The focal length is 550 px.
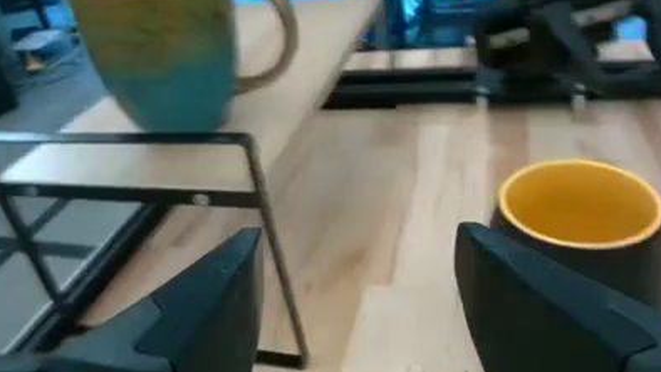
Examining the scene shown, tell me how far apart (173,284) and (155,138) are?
0.290 meters

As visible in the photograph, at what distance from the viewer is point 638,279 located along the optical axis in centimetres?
29.2

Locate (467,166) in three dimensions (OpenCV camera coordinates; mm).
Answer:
(139, -20, 563)

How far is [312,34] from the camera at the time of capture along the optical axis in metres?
0.524

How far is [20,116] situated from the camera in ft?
9.438

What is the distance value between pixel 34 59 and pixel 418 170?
3585 millimetres

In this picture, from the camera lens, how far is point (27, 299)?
1676 millimetres

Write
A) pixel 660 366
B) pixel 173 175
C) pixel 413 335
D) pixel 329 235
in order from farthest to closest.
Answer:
pixel 329 235
pixel 413 335
pixel 173 175
pixel 660 366

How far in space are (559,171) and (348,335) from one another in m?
0.184

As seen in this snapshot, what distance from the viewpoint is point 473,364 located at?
0.367m

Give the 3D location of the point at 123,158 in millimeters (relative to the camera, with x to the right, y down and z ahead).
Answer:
(-138, -19, 356)

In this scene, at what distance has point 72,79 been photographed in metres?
3.279

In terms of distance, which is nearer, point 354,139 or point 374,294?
point 374,294

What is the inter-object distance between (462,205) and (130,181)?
0.306m

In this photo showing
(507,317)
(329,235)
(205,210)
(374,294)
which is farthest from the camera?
(205,210)

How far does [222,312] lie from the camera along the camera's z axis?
7.4cm

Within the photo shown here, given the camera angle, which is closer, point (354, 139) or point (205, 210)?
point (205, 210)

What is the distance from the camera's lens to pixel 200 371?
66 millimetres

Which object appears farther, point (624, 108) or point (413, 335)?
point (624, 108)

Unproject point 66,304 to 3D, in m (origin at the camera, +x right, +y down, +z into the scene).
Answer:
(-0.211, 0.094, 0.429)

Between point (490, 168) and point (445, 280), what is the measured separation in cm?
16.7

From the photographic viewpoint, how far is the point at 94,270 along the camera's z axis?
47.1cm

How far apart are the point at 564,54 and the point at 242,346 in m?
0.401
